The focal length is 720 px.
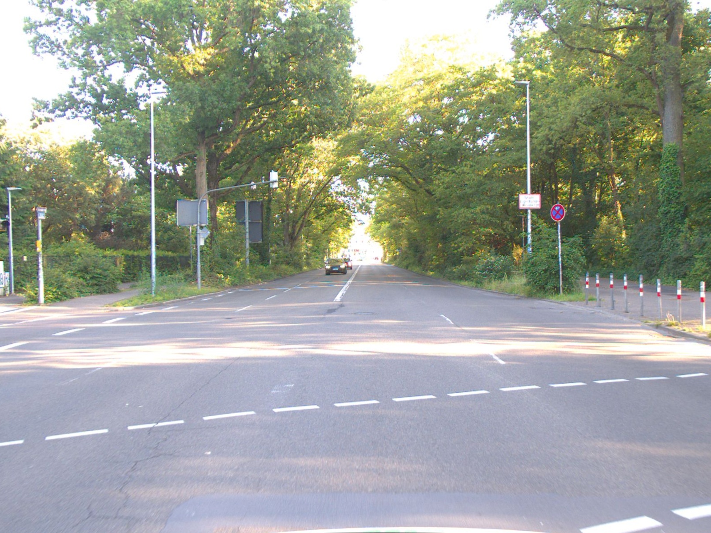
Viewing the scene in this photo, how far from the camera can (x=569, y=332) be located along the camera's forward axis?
48.4ft

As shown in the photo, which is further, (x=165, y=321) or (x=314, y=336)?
(x=165, y=321)

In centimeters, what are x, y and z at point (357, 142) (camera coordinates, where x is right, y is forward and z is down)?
(15, 5772, -949)

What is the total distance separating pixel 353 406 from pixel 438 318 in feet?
33.1

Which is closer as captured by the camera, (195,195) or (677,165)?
(677,165)

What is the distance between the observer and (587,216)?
50.3 m

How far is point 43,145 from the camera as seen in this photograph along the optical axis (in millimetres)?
54353

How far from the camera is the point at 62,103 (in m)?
42.8

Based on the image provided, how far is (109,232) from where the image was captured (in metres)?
66.3

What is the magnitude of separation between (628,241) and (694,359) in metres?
27.7

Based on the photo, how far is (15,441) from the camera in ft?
22.3

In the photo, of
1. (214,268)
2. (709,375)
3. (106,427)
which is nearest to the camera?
(106,427)

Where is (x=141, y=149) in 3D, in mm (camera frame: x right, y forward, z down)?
(-10411, 35275, -5403)

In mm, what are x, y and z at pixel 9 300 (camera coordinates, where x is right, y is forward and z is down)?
(-13981, 29527, 1315)

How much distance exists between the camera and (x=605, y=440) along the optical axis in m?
6.10

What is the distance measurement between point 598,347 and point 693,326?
12.4ft

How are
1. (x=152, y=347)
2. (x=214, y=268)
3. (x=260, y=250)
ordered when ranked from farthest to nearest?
1. (x=260, y=250)
2. (x=214, y=268)
3. (x=152, y=347)

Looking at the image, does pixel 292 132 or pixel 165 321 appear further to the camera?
pixel 292 132

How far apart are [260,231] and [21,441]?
48183mm

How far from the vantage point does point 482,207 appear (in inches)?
1575

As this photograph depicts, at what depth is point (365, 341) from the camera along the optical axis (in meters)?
13.5

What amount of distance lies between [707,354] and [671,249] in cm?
2091

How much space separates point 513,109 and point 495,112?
116cm
